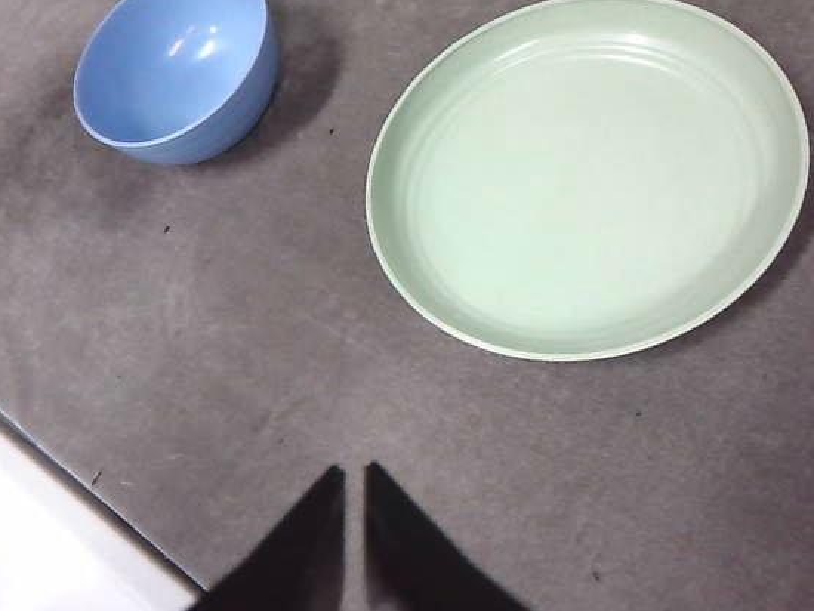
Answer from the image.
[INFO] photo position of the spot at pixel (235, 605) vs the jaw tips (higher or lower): Lower.
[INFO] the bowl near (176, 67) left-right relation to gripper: Left.
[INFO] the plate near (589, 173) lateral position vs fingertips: 12.1 cm right.
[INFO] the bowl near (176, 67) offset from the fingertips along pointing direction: 39.8 cm.
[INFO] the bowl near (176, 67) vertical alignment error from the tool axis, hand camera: 7.2 cm up.
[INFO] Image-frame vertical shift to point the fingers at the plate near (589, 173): Up.
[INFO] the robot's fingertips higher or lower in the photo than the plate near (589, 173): Lower.
